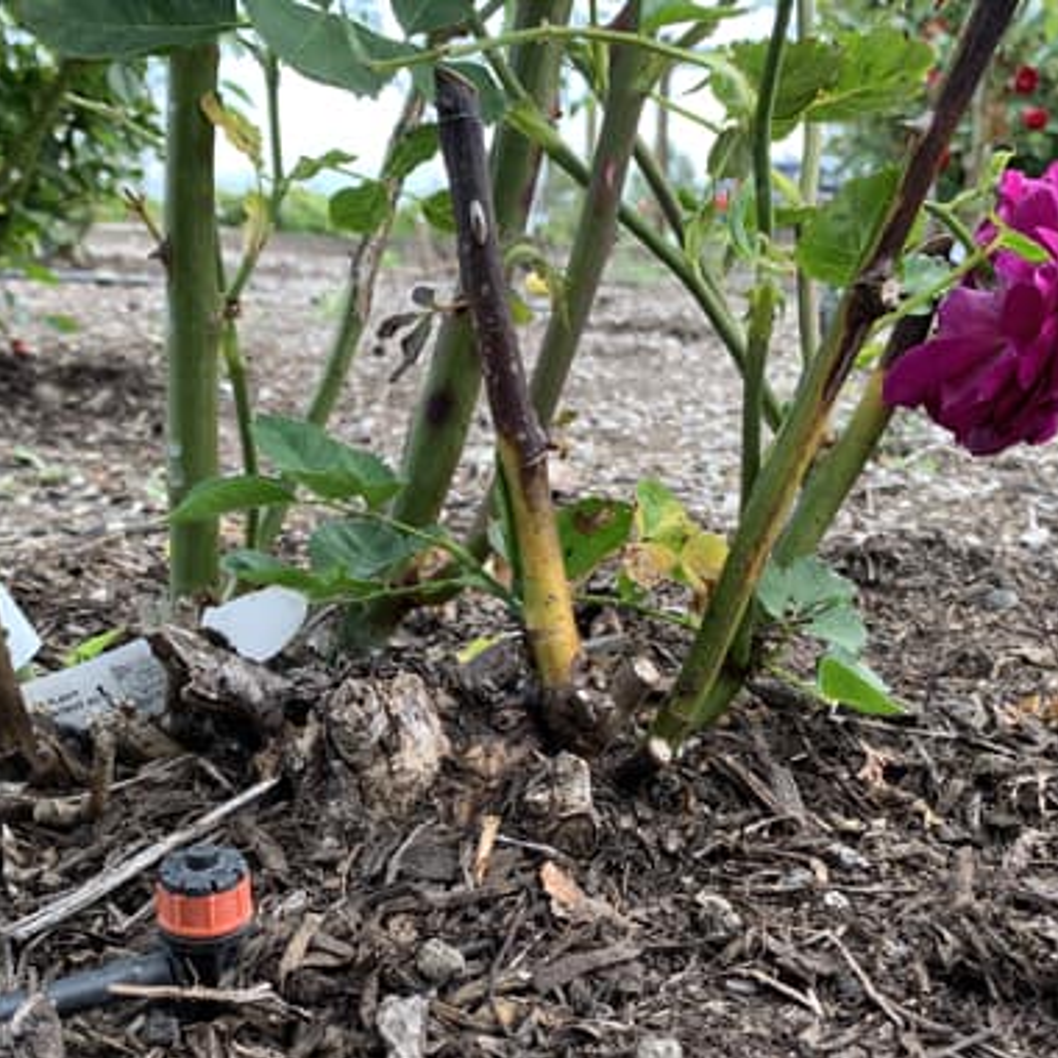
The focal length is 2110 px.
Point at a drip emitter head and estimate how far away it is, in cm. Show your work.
Location: (204, 909)
Endpoints: (201, 984), (204, 847)
Span in the image = √((204 − 201)² + (984 − 847)²) = 137 px
True span ≈ 3.7 cm
Depth = focal length × true span / span in the image = 2110 × 3.7 / 137 = 57.0 cm
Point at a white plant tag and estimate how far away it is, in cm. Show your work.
Location: (101, 689)
Endpoints: (26, 703), (165, 672)
Span in the image = √((165 − 26)² + (703 − 672)²) = 142 px
True span ≈ 4.8 cm
Depth = focal length × true span / span in the image = 2110 × 4.8 / 142 = 71.3 cm
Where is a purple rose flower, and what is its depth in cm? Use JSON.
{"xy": [1037, 310], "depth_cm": 55.5}
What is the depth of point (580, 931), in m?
0.616
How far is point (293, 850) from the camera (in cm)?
64.2
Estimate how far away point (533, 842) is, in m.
0.645
